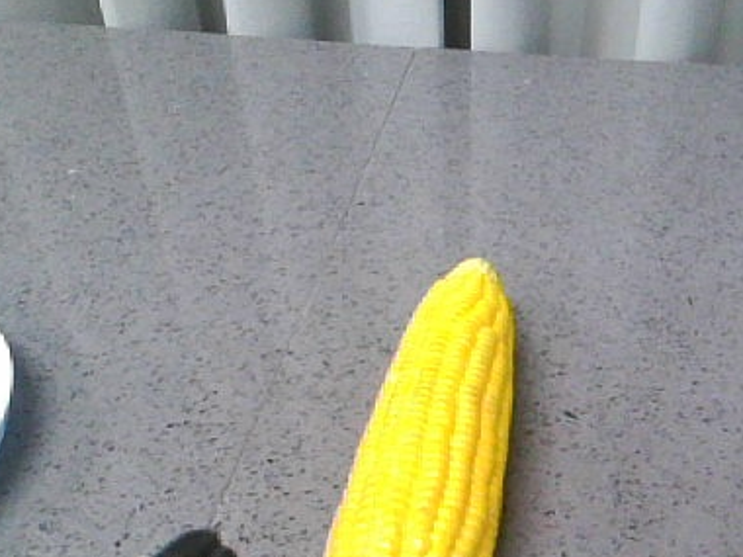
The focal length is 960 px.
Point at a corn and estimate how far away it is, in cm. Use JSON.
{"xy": [411, 546], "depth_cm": 27.9}
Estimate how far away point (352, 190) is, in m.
0.52
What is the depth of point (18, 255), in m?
0.46
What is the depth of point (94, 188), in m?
0.51
